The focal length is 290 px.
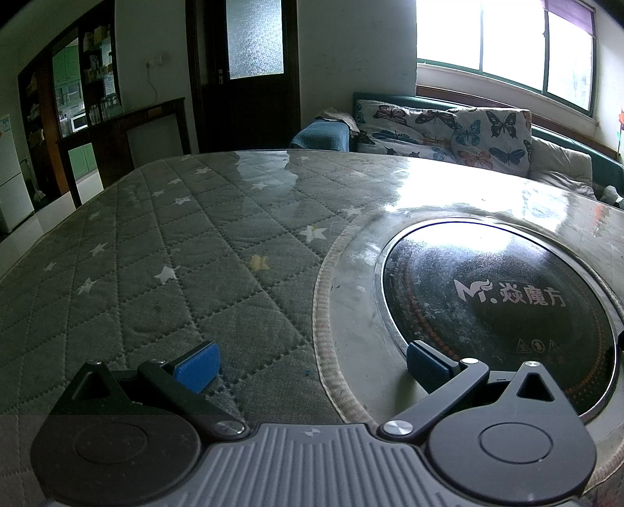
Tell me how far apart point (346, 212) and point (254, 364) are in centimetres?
18.8

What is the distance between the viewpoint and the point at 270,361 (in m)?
0.151

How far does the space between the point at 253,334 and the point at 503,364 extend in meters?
0.153

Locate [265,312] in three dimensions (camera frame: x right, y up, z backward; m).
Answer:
(-0.030, -0.023, -0.179)

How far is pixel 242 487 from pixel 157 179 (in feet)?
1.582

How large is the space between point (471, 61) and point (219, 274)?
2.874 m

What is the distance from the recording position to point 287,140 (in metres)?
2.059

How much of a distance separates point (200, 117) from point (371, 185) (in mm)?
2168

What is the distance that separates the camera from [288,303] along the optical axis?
7.35 inches

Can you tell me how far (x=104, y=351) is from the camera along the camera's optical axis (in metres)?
0.150

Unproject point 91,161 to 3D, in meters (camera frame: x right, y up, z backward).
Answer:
(-2.935, 1.517, -2.791)

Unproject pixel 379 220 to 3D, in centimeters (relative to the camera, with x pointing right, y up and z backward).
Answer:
(6.4, 5.4, -27.3)

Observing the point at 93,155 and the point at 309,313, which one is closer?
the point at 309,313

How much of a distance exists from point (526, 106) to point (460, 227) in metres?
2.725

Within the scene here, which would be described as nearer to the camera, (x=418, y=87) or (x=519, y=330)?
(x=519, y=330)

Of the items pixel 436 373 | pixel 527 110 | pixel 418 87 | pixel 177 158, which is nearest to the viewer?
pixel 436 373

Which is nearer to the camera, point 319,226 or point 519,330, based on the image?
point 519,330

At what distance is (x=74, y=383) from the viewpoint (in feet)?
0.219

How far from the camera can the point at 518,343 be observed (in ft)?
0.506

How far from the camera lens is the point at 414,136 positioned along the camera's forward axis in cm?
148.1

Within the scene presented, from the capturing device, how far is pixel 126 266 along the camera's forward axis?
22.3 centimetres

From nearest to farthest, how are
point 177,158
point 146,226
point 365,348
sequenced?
point 365,348 < point 146,226 < point 177,158

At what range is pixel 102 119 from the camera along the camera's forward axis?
5.189ft
